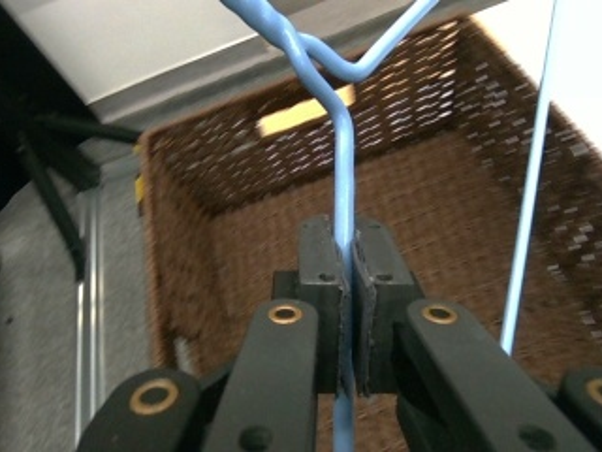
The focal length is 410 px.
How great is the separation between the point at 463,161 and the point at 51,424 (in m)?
1.13

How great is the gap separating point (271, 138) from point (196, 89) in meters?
1.22

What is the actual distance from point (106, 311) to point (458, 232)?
1.04 m

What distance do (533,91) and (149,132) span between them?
263 millimetres

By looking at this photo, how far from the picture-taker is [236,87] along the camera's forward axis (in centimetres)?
142.9

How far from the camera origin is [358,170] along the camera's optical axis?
1.270 feet

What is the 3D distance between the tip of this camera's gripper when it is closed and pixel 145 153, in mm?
227

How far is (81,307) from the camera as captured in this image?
1129 millimetres

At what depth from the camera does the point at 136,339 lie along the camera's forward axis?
1050mm

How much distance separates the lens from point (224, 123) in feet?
1.06

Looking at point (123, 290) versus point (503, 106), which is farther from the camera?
point (123, 290)

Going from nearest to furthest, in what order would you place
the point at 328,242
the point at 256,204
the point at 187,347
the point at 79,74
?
the point at 328,242, the point at 187,347, the point at 256,204, the point at 79,74

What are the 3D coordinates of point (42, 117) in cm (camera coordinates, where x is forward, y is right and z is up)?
(115.2, -73.9, 30.9)

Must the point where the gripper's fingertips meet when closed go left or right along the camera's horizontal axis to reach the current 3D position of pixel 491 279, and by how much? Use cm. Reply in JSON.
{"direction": "right", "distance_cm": 13.7}

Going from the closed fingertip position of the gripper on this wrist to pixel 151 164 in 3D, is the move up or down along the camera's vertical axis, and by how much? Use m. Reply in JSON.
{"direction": "up", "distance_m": 0.052}

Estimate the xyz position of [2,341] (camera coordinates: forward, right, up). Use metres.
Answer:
(1.131, -0.839, -0.326)

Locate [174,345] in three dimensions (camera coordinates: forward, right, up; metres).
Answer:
(0.243, -0.076, -0.071)

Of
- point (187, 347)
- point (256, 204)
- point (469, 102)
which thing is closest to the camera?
point (187, 347)

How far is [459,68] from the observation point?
1.074 ft

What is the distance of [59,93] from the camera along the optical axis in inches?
45.56

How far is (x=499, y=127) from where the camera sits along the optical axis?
309mm

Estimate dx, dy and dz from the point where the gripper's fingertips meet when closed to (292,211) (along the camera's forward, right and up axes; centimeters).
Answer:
(27.0, -1.7, 2.1)

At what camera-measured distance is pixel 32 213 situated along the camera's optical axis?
4.392 ft

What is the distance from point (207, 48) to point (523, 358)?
1382 mm

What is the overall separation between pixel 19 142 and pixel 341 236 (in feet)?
4.13

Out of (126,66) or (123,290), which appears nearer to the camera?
(123,290)

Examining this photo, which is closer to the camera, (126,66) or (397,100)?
(397,100)
